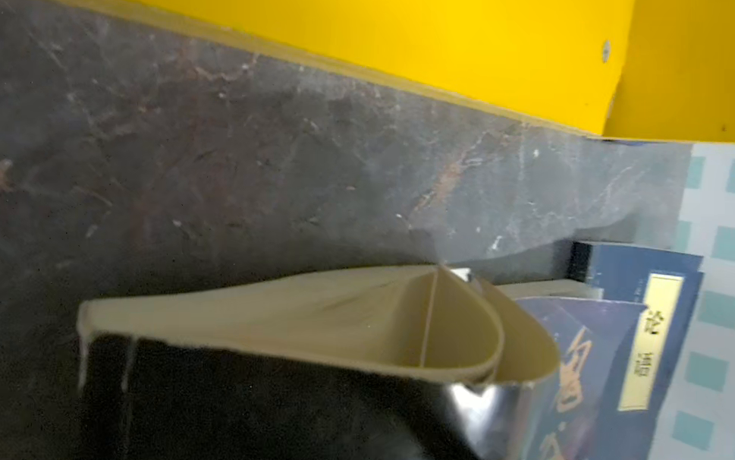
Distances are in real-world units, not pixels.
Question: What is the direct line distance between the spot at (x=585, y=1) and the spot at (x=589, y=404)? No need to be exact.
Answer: Roughly 20 centimetres.

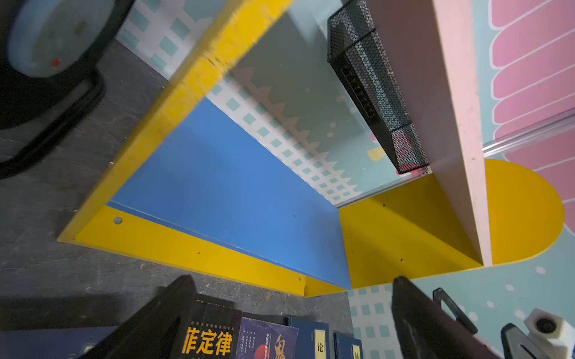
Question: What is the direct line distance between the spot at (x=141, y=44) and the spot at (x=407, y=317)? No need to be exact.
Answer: Roughly 62 centimetres.

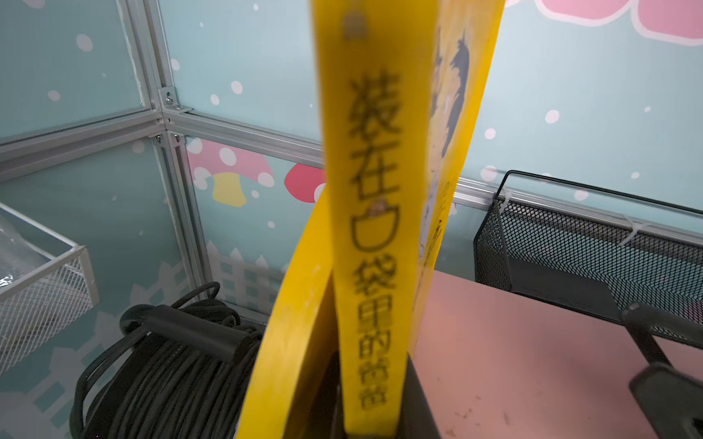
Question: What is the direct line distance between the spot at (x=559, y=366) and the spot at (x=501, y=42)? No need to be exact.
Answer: Roughly 33 centimetres.

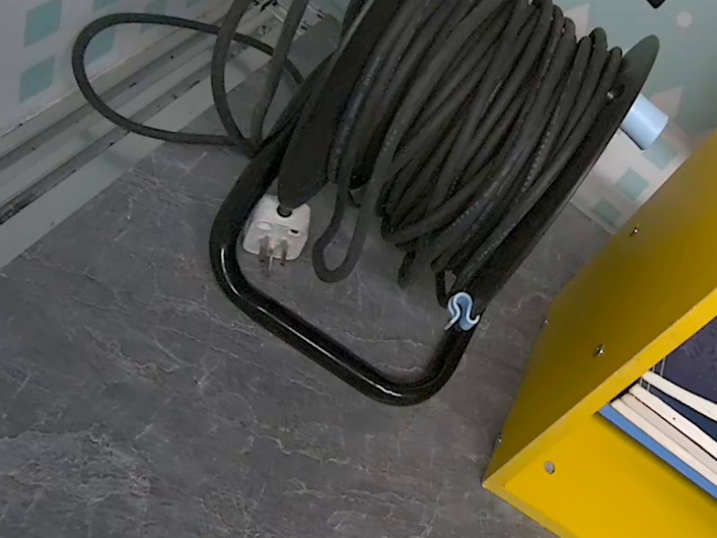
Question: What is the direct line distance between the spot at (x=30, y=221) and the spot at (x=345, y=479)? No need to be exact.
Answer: Roughly 24 centimetres.

